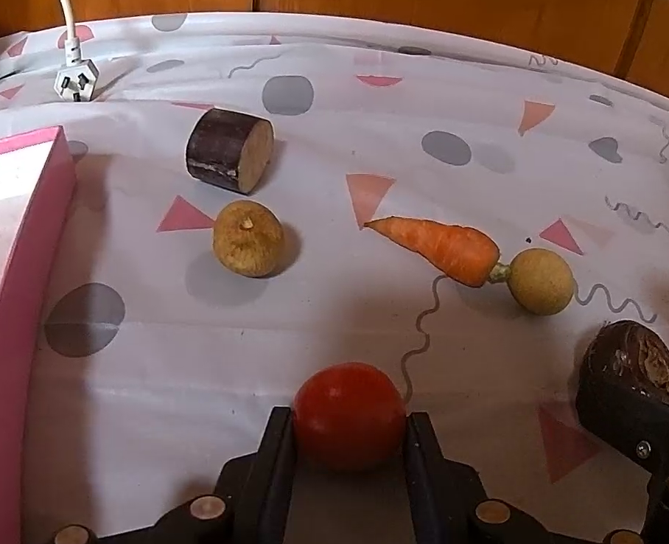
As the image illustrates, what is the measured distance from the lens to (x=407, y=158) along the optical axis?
240mm

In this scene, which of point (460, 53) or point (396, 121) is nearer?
point (396, 121)

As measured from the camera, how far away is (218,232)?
15.1 centimetres

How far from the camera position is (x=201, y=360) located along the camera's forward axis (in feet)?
0.436

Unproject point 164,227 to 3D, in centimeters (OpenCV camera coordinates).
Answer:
(-6.9, -1.9, 17.5)

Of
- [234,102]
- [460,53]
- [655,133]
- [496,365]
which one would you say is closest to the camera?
[496,365]

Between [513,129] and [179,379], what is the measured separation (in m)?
0.259

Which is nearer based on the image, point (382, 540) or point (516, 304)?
point (382, 540)

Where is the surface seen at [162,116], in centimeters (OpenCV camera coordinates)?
(-9.4, -8.6, 22.7)

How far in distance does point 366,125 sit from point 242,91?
7.8 cm

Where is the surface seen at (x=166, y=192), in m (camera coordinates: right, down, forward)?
(-0.076, -0.037, 0.192)

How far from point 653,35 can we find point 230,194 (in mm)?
488

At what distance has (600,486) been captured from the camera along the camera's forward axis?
0.114 metres

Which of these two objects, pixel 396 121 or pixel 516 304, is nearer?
pixel 516 304

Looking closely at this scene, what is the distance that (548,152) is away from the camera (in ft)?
0.892

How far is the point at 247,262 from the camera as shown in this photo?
151 millimetres

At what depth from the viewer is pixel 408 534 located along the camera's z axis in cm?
10.1

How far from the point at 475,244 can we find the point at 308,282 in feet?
0.218

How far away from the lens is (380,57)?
339 mm

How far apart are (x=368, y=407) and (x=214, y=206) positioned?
120mm

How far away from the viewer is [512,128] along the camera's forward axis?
277 millimetres

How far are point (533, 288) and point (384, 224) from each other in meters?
0.068

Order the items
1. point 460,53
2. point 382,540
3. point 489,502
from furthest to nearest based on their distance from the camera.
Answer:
point 460,53
point 382,540
point 489,502
